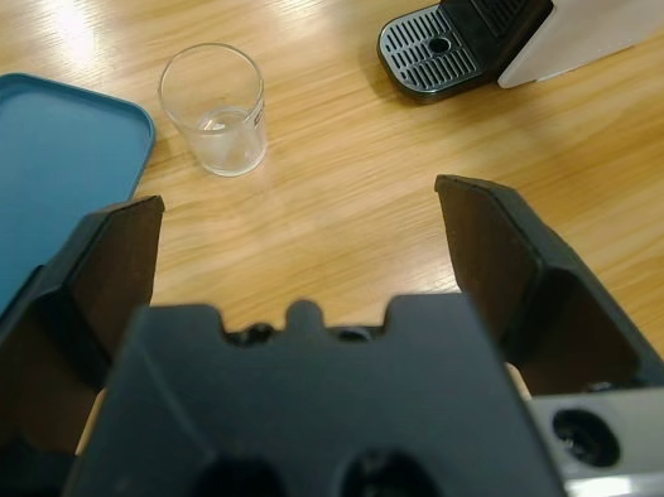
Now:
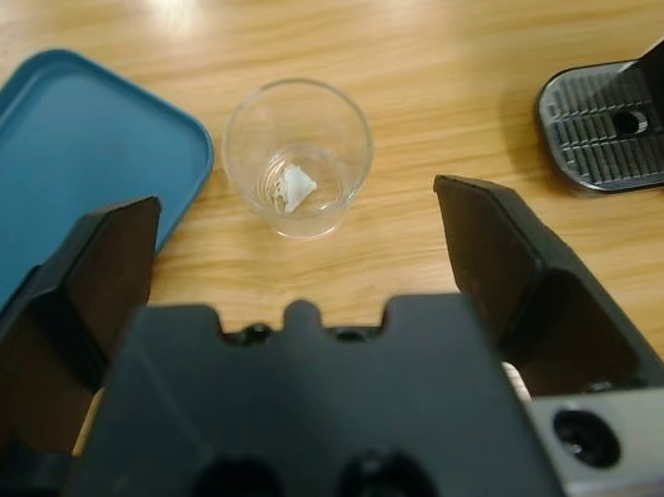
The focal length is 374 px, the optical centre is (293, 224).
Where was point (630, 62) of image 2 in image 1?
[434, 6]
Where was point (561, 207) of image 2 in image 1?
[413, 114]
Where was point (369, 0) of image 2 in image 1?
[249, 0]
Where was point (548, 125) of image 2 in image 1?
[388, 58]
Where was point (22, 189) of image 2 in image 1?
[0, 189]
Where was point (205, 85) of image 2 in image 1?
[136, 81]
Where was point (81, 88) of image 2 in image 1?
[34, 103]
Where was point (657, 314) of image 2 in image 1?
[495, 169]
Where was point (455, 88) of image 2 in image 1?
[324, 50]
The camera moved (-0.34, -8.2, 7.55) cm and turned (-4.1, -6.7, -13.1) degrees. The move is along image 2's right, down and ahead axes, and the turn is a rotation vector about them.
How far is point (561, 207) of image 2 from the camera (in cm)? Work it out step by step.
Same point in image 1: (413, 114)
Lens distortion: small
Without the rotation = (413, 114) rotated by (4.1, 6.7, 13.1) degrees = (493, 116)
Shift in y = 116 − 207 = -91 px
Pixels from centre = 116 − 224 = -108 px
Depth = (focal length × move down − pixels from centre × move ahead) / shift = (374 × (-8.2) − (-108) × 7.55) / (-91) = (-3066.8 − (-815.4)) / (-91) = -2251.4 / (-91) = 24.7 cm
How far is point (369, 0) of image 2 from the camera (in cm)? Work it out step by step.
Same point in image 1: (249, 0)
Lens distortion: small
Without the rotation = (249, 0) rotated by (4.1, 6.7, 13.1) degrees = (349, -38)
Shift in y = -38 − 0 = -38 px
Pixels from centre = -38 − 224 = -262 px
Depth = (focal length × move down − pixels from centre × move ahead) / shift = (374 × (-8.2) − (-262) × 7.55) / (-38) = (-3066.8 − (-1978.1)) / (-38) = -1088.7 / (-38) = 28.7 cm
